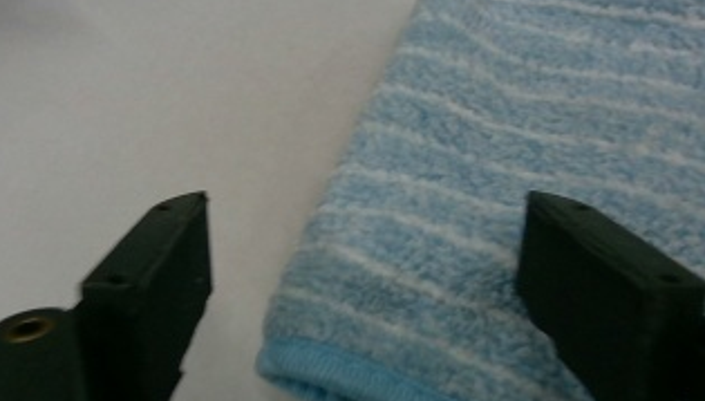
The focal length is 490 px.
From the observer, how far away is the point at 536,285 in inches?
3.66

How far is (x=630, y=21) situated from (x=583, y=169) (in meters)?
0.066

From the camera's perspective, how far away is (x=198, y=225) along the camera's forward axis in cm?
8.7

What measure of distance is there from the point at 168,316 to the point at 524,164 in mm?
109

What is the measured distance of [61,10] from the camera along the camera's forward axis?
21.9 cm

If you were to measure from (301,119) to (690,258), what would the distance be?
0.398ft

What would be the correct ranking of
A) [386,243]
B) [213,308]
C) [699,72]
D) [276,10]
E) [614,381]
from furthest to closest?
[276,10] > [699,72] > [213,308] > [386,243] > [614,381]

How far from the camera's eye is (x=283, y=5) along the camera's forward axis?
0.665ft

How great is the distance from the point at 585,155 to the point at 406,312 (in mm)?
87

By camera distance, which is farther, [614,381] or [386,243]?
[386,243]

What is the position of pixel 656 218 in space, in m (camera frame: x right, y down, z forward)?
(0.084, 0.005, 0.140)

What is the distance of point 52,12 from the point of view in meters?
0.219

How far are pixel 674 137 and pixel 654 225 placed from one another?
0.032 meters

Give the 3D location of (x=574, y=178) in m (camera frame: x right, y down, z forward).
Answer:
(0.065, -0.007, 0.148)

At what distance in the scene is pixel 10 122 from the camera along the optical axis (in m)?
0.185

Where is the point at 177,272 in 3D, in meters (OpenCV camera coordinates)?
(-0.028, 0.012, 0.077)

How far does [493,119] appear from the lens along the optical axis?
158 millimetres

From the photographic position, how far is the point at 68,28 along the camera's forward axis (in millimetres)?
212

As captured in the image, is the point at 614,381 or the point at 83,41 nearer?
the point at 614,381

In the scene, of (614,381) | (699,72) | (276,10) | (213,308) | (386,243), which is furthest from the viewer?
(276,10)

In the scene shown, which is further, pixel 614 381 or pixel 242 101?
pixel 242 101

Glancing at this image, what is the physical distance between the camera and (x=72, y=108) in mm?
185
